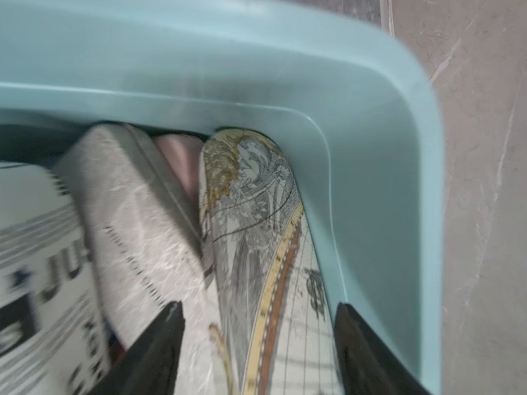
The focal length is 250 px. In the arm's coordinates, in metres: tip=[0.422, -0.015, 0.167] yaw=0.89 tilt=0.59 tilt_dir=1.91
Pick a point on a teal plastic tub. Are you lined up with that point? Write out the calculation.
Teal plastic tub: at (61, 41)
Spot straight below the gripper: (250, 292)
Error right in the image: about -0.062 m
Error up in the image: about 0.081 m
Image right, in the arm's axes = (cos(yaw), sin(yaw)) = (cos(0.89), sin(0.89)) = (0.629, 0.777)
Image up, in the arm's axes = (-sin(yaw), cos(yaw)) = (-0.777, 0.629)
Move = error right * image right + error up * image up = -0.062 * (0.629, 0.777) + 0.081 * (-0.777, 0.629) = (-0.102, 0.003) m
Target = tip + move = (0.422, -0.015) + (-0.102, 0.003) = (0.320, -0.012) m
Length of the move = sqrt((-0.102)^2 + 0.003^2) = 0.102 m
Lined up (within 0.02 m)? 0.102 >= 0.02, so no
